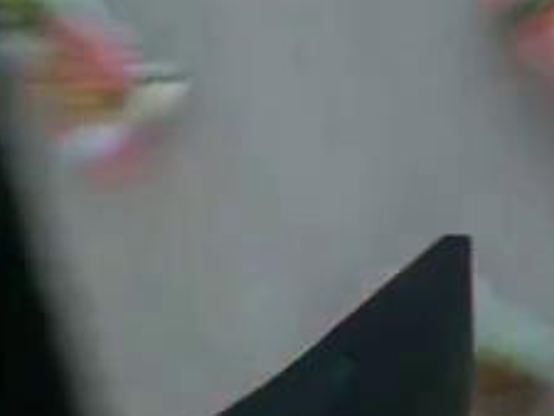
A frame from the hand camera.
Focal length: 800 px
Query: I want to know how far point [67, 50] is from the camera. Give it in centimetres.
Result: 30.5 centimetres
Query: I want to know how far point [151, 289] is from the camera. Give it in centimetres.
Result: 30.5 centimetres
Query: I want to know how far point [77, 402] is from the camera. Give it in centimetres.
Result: 33.0 centimetres
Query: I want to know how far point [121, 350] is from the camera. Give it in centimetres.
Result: 31.6 centimetres
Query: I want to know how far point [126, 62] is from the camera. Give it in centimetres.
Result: 29.4 centimetres
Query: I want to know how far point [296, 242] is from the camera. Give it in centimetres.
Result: 27.1 centimetres
